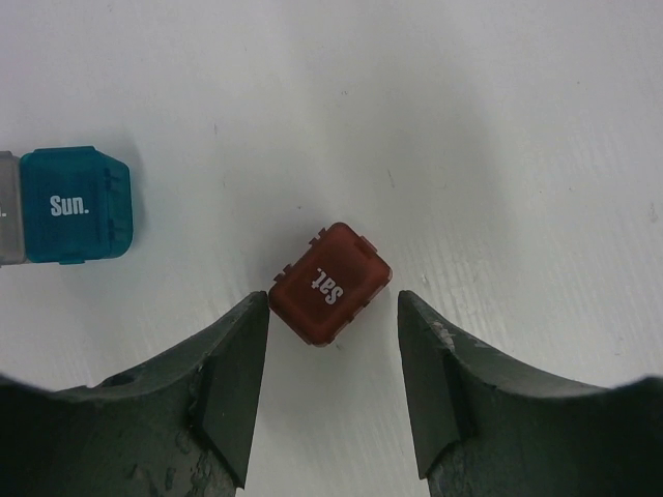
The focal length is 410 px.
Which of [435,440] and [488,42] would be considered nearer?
[435,440]

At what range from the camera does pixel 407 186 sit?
0.535 ft

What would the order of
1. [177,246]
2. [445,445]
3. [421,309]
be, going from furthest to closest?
[177,246], [421,309], [445,445]

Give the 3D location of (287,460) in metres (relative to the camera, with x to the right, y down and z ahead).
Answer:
(-0.020, 0.085, 0.161)

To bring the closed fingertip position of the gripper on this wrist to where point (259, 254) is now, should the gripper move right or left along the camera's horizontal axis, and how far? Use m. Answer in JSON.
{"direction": "left", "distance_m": 0.029}

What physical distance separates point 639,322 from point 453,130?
110mm

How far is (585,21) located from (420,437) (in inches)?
6.90

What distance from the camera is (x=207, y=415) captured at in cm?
7.8

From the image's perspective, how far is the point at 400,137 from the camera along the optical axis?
0.163 metres

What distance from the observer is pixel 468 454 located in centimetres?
7.0

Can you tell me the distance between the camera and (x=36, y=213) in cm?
13.6

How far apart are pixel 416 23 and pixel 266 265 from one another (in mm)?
116

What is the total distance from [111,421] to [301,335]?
9.5cm

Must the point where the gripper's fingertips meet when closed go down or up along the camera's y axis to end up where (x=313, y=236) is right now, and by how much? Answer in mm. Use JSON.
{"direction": "up", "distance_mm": 24}

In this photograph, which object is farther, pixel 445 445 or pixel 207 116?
pixel 207 116

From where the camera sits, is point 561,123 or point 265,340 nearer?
point 265,340

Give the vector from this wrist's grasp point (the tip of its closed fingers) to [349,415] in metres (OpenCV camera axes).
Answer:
(0.007, 0.048, 0.012)

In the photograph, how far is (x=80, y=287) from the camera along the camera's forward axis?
0.523 feet

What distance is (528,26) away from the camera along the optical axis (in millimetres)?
165

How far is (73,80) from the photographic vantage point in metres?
0.160

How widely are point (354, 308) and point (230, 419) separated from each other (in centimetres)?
5.8

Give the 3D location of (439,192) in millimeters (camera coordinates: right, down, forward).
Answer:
(41, -22, 163)

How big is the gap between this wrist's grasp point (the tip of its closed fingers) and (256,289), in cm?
3.2

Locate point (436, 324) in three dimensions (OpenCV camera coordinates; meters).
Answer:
(0.026, 0.021, 0.108)

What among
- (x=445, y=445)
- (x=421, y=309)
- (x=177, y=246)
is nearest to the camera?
(x=445, y=445)

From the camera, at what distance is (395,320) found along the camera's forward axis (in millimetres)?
162

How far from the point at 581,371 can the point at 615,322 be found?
24 mm
